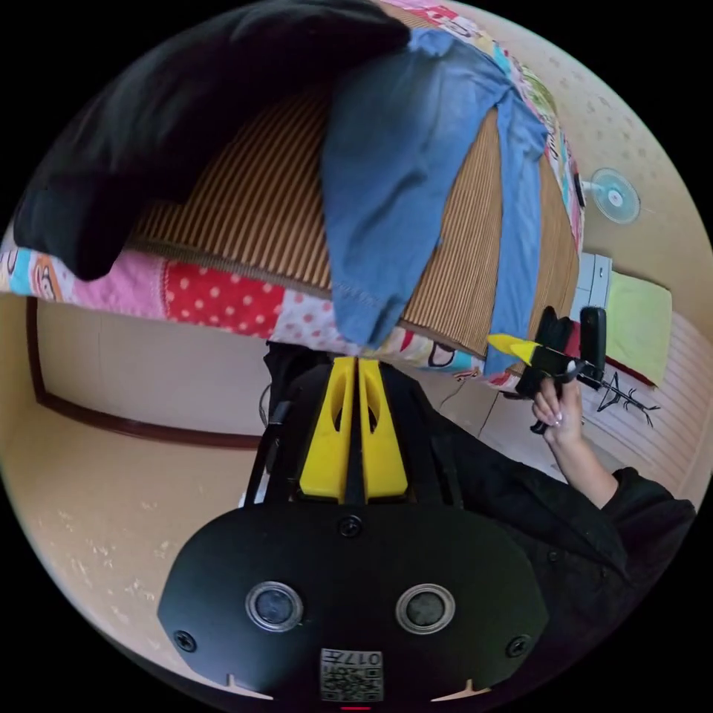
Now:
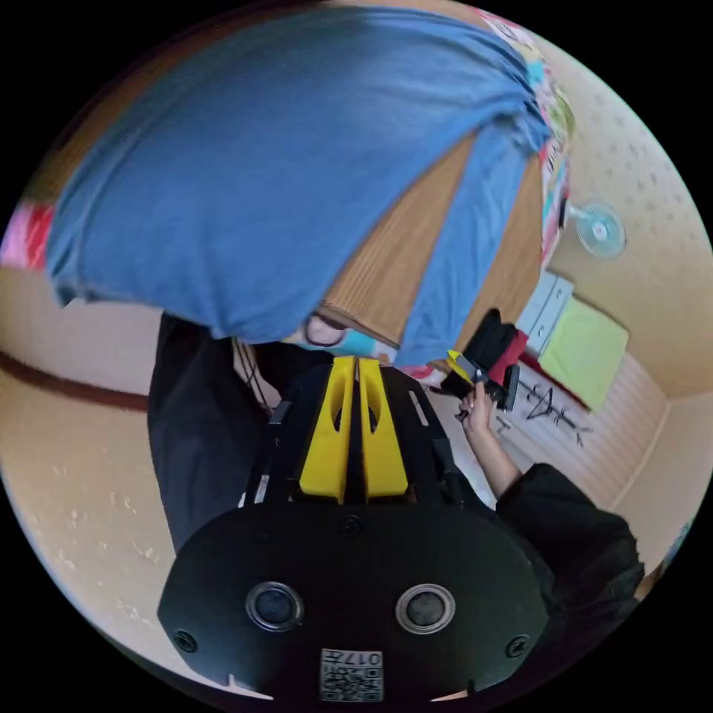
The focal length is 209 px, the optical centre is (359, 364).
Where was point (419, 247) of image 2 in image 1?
[488, 275]
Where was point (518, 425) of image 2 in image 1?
[590, 419]
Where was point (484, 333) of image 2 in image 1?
[545, 333]
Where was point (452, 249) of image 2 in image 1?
[509, 269]
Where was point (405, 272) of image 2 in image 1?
[482, 297]
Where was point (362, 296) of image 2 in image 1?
[458, 324]
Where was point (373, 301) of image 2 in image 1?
[466, 326]
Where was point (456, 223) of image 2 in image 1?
[507, 246]
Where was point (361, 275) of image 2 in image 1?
[456, 308]
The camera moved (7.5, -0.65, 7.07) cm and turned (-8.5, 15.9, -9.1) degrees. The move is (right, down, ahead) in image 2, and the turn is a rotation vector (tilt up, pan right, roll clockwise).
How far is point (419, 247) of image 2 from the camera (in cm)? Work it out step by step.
Same point in image 1: (488, 275)
Lens distortion: too large to triangulate
Estimated depth ≈ 25.6 cm
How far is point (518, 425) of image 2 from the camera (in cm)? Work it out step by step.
Same point in image 1: (590, 419)
Lens distortion: too large to triangulate
Estimated depth ≈ 187.0 cm
